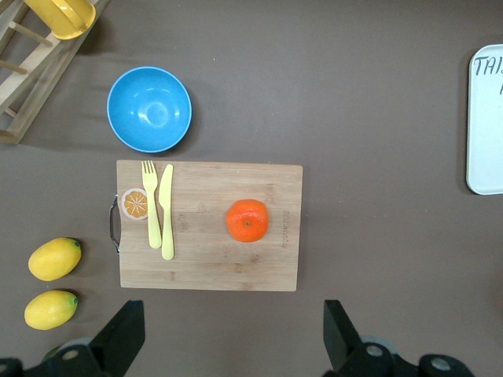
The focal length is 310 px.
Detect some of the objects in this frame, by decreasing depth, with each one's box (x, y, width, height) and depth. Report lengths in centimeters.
1. wooden cutting board: [117, 160, 186, 131], 55.9 cm
2. white tray: [466, 45, 37, 150], 54.7 cm
3. orange tangerine: [121, 188, 27, 32], 53.8 cm
4. yellow knife: [159, 164, 15, 96], 53.7 cm
5. yellow fork: [141, 160, 21, 89], 53.2 cm
6. blue bowl: [107, 66, 85, 86], 52.0 cm
7. yellow lemon: [24, 290, 54, 40], 51.8 cm
8. yellow lemon: [28, 238, 54, 43], 50.6 cm
9. orange tangerine: [226, 199, 43, 44], 49.5 cm
10. wooden rack: [0, 0, 109, 144], 48.8 cm

